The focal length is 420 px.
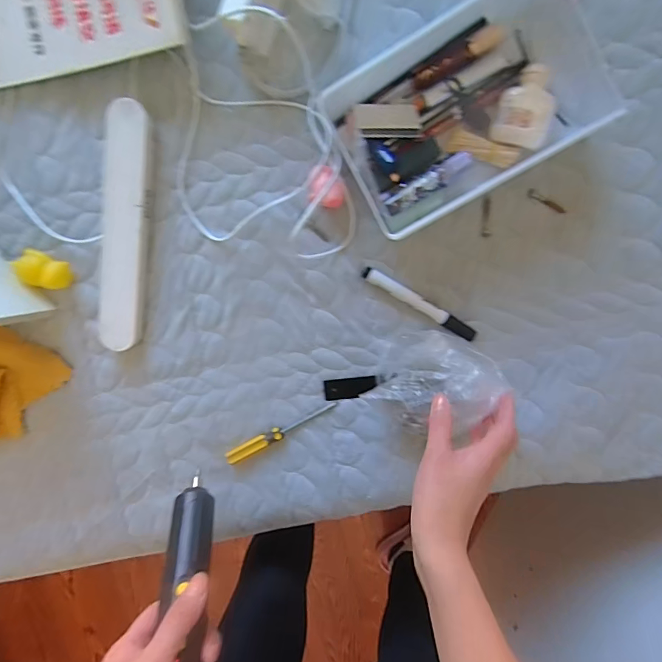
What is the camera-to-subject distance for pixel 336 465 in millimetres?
482

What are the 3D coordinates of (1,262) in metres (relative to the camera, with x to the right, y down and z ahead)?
(-0.359, -0.074, 0.461)

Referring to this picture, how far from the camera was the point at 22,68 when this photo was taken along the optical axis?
1.395 ft

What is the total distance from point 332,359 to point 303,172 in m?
0.203

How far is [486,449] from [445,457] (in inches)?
1.40

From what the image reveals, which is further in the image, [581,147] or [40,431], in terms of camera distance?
[40,431]

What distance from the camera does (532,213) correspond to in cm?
42.9

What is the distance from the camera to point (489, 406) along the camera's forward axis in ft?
1.297

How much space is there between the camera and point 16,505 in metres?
0.505

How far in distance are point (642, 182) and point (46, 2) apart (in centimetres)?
60.5

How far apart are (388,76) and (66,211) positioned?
36.3 centimetres

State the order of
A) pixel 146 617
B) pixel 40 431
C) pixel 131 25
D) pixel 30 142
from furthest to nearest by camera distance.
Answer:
pixel 40 431 > pixel 30 142 > pixel 131 25 > pixel 146 617

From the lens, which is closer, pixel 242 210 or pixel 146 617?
pixel 146 617

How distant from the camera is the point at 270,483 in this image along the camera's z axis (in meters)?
0.494

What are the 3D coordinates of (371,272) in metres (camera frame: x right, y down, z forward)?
(0.042, -0.060, 0.440)

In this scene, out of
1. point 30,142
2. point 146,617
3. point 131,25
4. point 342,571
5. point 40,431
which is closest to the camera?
point 146,617

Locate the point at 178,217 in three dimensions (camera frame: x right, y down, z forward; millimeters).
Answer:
(-165, -123, 458)

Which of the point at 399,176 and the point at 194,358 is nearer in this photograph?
the point at 399,176

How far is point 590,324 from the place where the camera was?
440 mm

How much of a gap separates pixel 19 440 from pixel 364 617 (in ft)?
2.973

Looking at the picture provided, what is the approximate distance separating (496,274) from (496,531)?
2.052ft

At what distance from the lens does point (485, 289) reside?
44.5 cm

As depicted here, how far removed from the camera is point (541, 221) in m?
0.430
